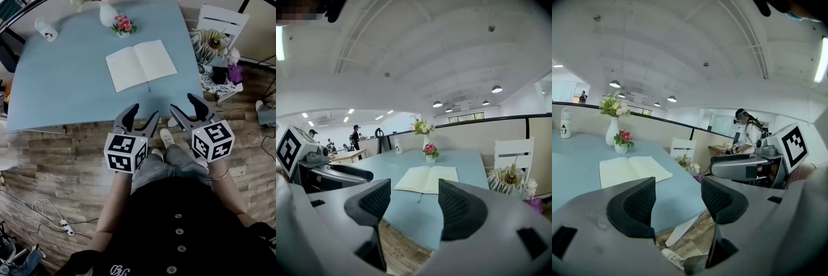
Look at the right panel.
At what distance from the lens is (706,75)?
3237mm

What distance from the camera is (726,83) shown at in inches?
127.22

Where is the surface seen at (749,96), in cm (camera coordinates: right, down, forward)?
(235.8, -159.6, 266.1)

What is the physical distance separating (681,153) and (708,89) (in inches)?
163.63

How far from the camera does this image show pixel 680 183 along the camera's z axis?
32.9 cm

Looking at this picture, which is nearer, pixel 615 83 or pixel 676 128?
pixel 676 128

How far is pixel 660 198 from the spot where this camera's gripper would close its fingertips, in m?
0.201

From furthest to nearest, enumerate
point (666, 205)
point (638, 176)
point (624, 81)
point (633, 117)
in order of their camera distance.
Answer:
point (624, 81) > point (633, 117) > point (638, 176) > point (666, 205)

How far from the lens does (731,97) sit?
3193mm

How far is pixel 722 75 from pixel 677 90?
267.9 cm

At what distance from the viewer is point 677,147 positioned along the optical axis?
89.2 cm

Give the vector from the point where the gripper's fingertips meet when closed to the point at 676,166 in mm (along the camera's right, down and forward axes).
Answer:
(-72, 117, 355)

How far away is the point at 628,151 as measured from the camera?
0.429 m

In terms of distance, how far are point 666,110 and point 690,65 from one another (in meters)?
3.310

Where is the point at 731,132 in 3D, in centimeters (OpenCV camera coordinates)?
(227.1, -30.6, 431.4)

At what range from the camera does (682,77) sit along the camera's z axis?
11.817 ft

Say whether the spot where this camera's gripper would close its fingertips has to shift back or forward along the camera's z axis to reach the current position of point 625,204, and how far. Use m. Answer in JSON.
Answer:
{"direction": "back", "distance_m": 0.075}

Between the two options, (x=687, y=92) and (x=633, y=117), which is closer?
(x=633, y=117)

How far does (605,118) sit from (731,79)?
4.428m

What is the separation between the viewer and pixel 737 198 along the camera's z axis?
46 mm

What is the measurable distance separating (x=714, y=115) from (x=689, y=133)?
412.9 centimetres

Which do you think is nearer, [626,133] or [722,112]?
[626,133]

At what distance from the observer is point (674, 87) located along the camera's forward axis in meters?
4.313

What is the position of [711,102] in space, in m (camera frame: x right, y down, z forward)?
(1.114, -1.749, 3.863)

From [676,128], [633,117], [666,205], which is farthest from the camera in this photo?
[676,128]

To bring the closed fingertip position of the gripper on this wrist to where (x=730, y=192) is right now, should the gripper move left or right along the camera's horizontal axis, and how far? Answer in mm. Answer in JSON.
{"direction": "right", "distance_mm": 40}

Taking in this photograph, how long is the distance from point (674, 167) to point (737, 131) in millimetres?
3145
